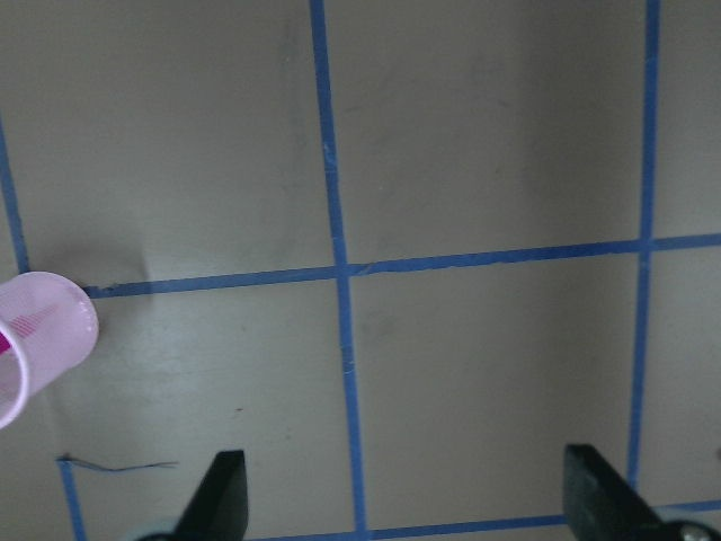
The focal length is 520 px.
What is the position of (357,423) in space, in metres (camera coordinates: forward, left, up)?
(0.440, 0.004, -0.128)

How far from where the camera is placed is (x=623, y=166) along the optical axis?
39.7cm

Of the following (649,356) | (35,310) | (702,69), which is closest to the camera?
(35,310)

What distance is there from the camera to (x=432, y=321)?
0.422 meters

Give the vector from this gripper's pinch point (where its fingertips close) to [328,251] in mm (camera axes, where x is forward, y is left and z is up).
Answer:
(248, 39, 72)

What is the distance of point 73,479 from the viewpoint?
0.448 m

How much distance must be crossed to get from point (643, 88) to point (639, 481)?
32.8 cm

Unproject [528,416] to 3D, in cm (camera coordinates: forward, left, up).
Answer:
(44.1, -14.0, -12.3)

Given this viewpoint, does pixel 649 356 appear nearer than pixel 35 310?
No

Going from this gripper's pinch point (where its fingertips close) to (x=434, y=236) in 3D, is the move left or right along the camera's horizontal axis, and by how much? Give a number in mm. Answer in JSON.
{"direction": "right", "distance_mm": 44}

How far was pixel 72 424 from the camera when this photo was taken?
1.432 ft

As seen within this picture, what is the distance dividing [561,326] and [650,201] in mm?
118

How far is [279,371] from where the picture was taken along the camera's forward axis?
1.407ft

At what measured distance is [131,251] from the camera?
406 mm

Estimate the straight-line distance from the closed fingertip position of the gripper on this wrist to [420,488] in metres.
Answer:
0.324

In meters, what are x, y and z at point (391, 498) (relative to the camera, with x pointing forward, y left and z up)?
(0.456, -0.025, -0.198)

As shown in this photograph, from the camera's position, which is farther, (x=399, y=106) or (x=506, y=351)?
(x=506, y=351)

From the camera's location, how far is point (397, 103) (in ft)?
1.262

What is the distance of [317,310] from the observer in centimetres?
41.8

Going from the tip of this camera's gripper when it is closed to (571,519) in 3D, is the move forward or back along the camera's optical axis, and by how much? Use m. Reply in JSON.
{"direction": "back", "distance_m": 0.020}

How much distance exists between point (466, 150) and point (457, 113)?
0.028 metres

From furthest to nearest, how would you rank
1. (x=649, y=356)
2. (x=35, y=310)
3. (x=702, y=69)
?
(x=649, y=356)
(x=702, y=69)
(x=35, y=310)

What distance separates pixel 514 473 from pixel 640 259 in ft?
0.682

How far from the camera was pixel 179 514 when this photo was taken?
457mm

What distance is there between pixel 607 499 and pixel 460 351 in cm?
31.0

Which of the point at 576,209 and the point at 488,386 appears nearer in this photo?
the point at 576,209

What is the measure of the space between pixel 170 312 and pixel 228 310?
4.6cm
